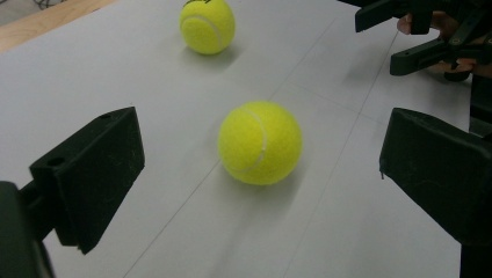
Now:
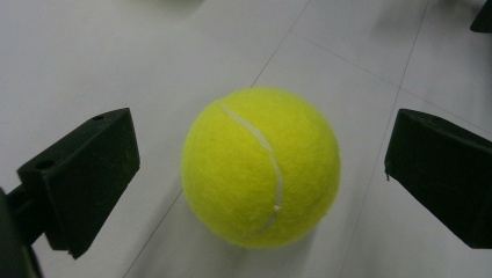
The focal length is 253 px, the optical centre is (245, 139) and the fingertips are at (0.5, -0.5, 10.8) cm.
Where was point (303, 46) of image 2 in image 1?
[294, 89]
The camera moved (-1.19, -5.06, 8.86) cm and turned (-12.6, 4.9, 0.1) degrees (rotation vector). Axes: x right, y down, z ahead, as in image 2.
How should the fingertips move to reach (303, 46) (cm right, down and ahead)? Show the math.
In image 1: (294, 89)
Lens distortion: small
With the camera's turn undone = (294, 89) rotated by (12.6, -4.9, -0.1) degrees = (274, 29)
Shift in x = 274 - 303 = -29 px
Pixels from centre = 274 - 245 = 29 px
Depth = (focal length · move right - pixels from centre · move ahead) / shift = (253 · (-1.19) - 29 · 8.86) / (-29) = (-301.07 - 256.94) / (-29) = -558.01 / (-29) = 19.2 cm
Right of the camera = (x - centre x) · depth / focal length = (303 - 245) · 19.2 / 253 = 4.4 cm
Down from the camera = (y - centre y) · depth / focal length = (46 - 139) · 19.2 / 253 = -7.1 cm
From the fingertips = (right, down, depth) - fingertips = (4.4, -7.1, 19.2) - (0.5, -0.5, 10.8) = (3.9, -6.6, 8.4) cm
Is that point where the fingertips would close? no
